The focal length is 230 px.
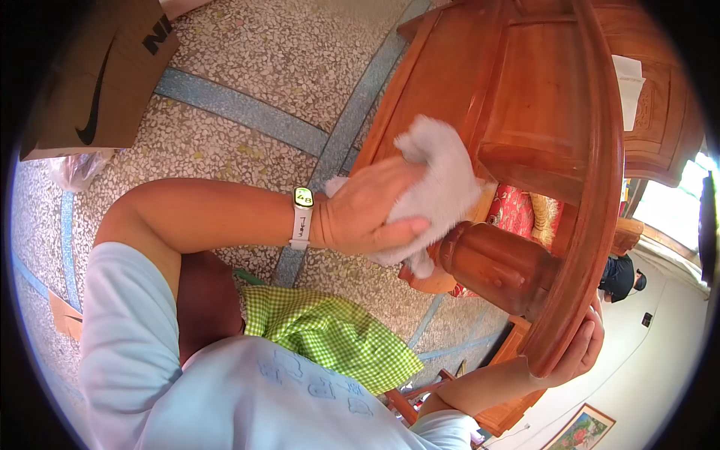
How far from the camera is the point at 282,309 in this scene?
418mm

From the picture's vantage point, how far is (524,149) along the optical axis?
0.203 m

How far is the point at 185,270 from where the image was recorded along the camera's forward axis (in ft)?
0.568

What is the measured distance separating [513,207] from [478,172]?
133 millimetres

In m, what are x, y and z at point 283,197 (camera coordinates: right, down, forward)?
(-0.082, -0.031, 0.223)

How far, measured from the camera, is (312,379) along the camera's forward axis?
218 millimetres

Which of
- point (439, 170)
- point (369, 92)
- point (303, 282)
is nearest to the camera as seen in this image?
point (439, 170)

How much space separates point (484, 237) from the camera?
214 millimetres

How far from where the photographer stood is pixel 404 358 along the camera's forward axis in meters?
0.417

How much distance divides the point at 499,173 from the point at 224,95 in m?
0.573

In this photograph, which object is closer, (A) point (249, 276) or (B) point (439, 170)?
(B) point (439, 170)

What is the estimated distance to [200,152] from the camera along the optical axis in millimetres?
415

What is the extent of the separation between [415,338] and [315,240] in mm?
1096

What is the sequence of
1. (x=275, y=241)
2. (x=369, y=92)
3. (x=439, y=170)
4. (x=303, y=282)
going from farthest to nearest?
(x=303, y=282) > (x=369, y=92) > (x=275, y=241) > (x=439, y=170)

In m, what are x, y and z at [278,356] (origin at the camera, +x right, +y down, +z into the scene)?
(-0.098, 0.145, 0.218)

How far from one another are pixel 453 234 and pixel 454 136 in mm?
118

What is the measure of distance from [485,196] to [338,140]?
1.407 feet

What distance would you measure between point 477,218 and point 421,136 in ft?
0.524

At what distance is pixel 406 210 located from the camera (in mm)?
190

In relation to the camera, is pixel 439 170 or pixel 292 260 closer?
pixel 439 170

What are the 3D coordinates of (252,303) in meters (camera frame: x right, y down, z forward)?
(-0.201, 0.134, 0.362)

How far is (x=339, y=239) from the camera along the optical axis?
225 mm
